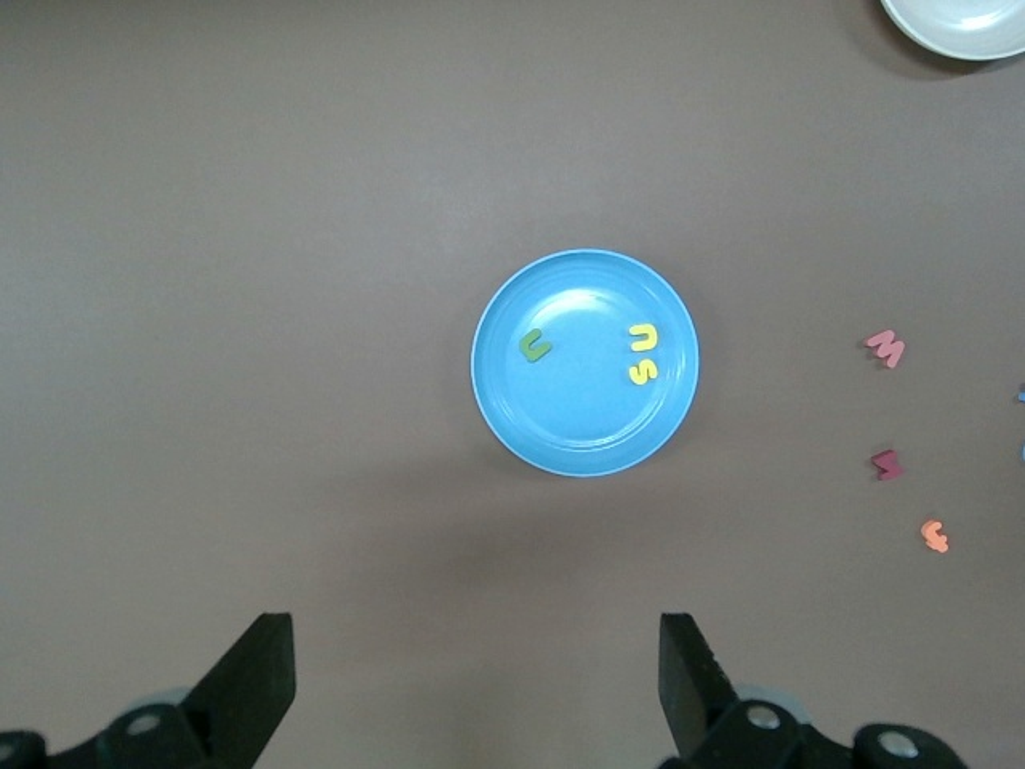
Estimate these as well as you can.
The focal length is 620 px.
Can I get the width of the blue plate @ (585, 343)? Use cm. about 19.5 centimeters
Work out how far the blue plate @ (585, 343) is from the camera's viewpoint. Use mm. about 553 millimeters
